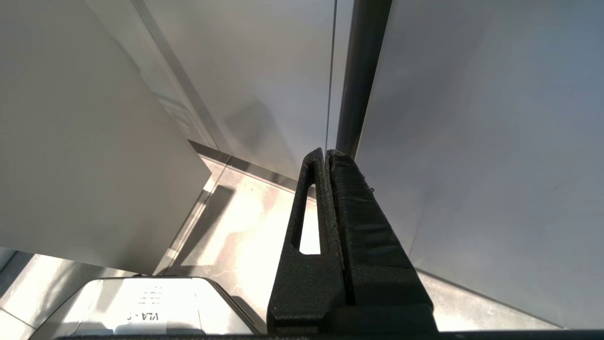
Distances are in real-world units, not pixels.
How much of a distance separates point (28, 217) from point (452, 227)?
1.946 feet

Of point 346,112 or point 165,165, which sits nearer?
point 346,112

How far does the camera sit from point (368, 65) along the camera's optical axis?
0.377 meters

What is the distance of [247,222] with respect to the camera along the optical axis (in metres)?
0.868

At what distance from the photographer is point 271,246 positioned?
0.841 meters

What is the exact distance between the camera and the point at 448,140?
11.49 inches

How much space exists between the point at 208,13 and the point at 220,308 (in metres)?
0.486

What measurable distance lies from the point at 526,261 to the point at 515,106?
0.333 m

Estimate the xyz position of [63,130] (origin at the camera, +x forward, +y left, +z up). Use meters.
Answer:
(0.401, 0.321, 0.057)

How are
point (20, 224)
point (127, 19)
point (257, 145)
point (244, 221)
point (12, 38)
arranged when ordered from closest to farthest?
point (12, 38)
point (20, 224)
point (127, 19)
point (257, 145)
point (244, 221)

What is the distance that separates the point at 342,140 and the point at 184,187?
42.9cm

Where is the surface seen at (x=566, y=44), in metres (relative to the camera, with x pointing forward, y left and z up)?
(0.178, -0.157, 0.076)

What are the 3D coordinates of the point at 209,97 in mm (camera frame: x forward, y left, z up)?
(593, 185, 146)

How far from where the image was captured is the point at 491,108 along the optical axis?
23.9cm

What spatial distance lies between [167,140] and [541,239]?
64.1cm

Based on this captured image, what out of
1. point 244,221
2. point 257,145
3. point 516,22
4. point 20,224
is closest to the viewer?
point 516,22

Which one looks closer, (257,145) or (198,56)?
(198,56)

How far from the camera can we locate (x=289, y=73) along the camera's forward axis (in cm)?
43.3

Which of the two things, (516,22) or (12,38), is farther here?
(12,38)

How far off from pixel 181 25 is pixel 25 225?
34.6cm

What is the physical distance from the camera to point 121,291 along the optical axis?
0.578 meters

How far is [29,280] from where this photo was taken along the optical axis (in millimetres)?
833

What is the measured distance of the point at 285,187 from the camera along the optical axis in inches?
35.45
